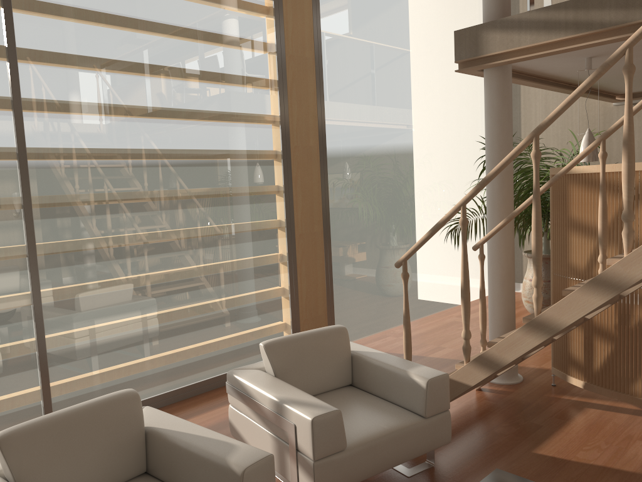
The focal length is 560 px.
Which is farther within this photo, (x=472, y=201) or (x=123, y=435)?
(x=472, y=201)

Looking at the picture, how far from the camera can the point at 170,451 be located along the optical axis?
231cm

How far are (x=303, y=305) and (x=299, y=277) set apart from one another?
10.6 inches

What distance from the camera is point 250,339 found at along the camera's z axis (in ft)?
15.6

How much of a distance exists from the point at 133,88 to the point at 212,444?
8.84 ft

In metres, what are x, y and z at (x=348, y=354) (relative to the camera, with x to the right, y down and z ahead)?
(0.16, 0.69, 3.35)

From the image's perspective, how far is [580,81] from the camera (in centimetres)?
539

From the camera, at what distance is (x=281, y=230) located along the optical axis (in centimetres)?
494

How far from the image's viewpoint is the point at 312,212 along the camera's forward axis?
5200 millimetres

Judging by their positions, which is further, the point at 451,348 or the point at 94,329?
the point at 451,348

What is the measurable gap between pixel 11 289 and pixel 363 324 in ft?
11.1

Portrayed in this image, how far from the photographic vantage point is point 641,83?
5.74m

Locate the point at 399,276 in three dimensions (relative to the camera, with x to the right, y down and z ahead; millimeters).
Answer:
(868, 394, 6185)

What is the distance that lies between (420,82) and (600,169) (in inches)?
129

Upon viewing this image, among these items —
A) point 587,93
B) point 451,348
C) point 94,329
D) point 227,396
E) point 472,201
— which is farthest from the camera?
point 472,201

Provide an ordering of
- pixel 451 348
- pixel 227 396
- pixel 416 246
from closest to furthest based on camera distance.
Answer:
1. pixel 416 246
2. pixel 227 396
3. pixel 451 348

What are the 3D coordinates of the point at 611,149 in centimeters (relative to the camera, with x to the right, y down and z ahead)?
(350, -111, 669)

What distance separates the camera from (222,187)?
449cm

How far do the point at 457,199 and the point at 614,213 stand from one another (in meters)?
3.43

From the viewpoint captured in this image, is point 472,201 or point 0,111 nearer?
point 0,111

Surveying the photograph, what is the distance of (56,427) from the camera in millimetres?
2183

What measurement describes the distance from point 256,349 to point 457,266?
10.7ft

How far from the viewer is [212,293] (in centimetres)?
446
